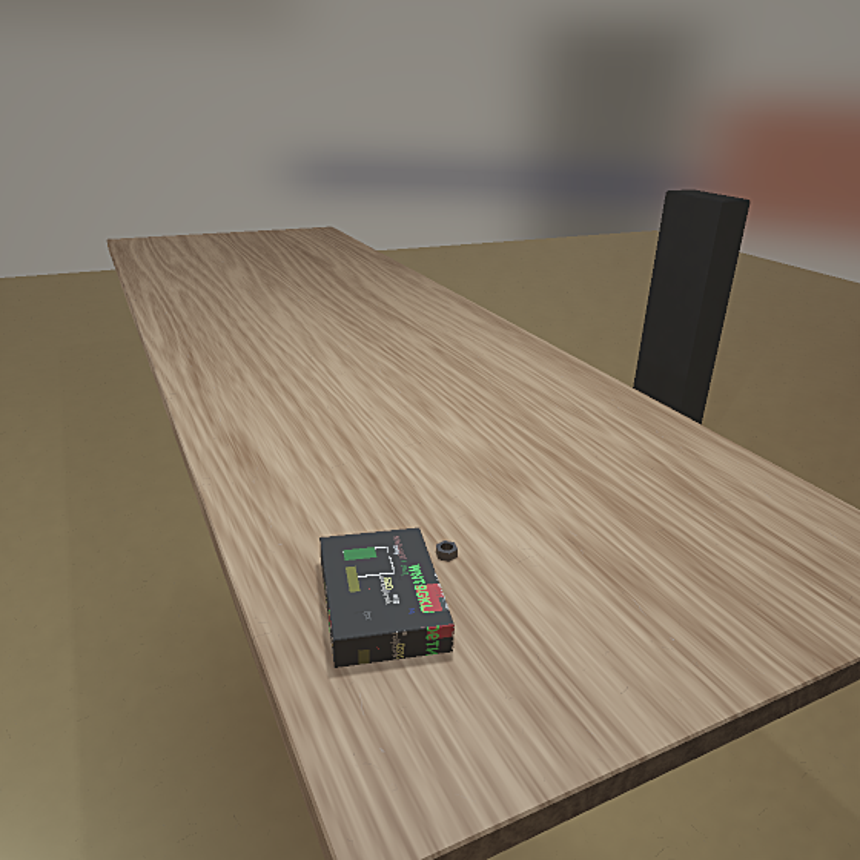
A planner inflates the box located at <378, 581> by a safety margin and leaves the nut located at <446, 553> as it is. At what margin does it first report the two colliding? About 1.6 cm
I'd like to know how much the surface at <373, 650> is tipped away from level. About 90°
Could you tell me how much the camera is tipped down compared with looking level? About 26°
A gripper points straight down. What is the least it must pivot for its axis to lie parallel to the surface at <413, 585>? About 90°
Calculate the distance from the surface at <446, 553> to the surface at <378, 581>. About 9.5 cm
